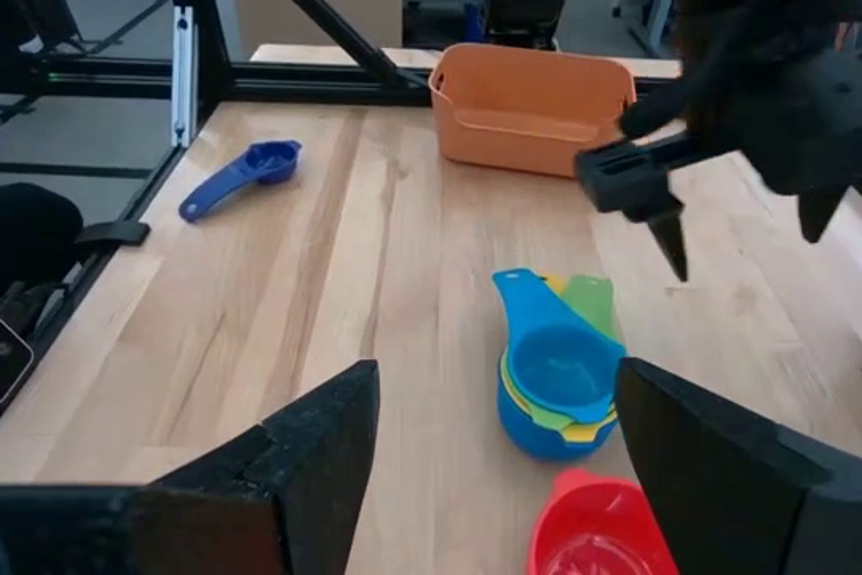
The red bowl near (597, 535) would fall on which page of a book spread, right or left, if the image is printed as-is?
right
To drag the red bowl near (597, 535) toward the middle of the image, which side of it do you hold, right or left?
left
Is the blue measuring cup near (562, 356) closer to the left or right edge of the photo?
right
